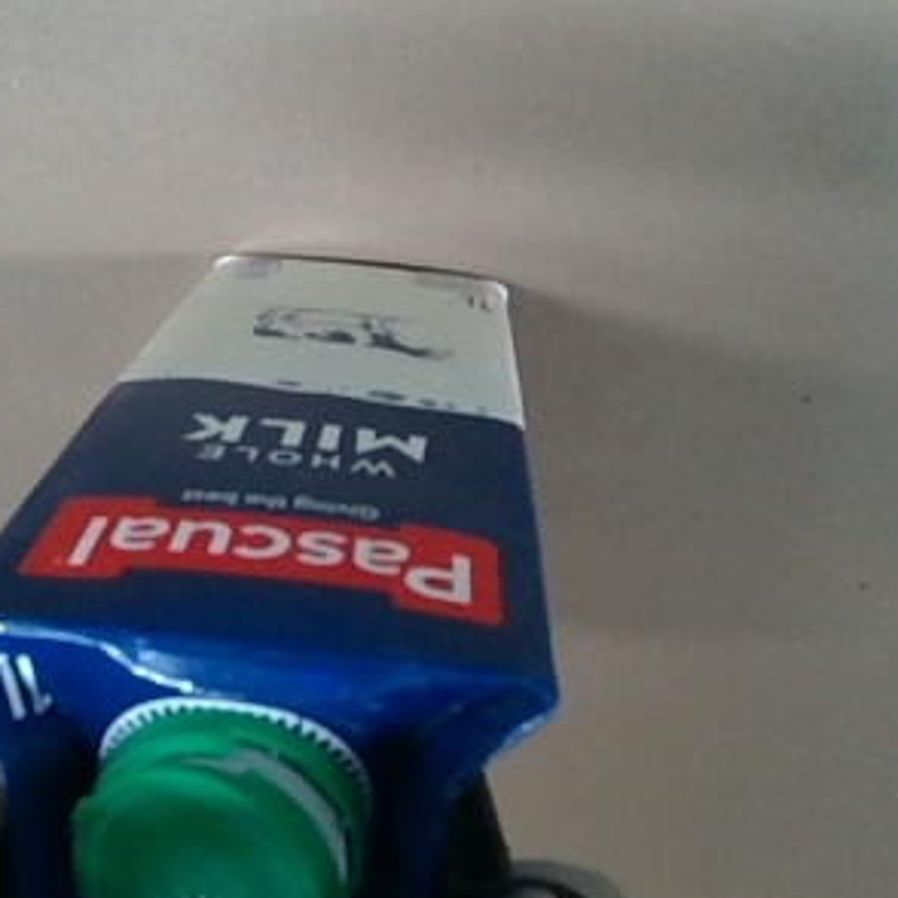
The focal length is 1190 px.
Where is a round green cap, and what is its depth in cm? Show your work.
Position in the image: (218, 832)
Edges: (82, 894), (356, 880)
Size in pixels = sqrt((356 - 82)**2 + (894 - 880)**2) = 274 px
True size ~ 2.9 cm
Depth = focal length * true size / size in pixels = 1190 * 2.9 / 274 = 12.6 cm
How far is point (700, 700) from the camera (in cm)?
33.8
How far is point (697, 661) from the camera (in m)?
0.334
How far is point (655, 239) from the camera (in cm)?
29.7
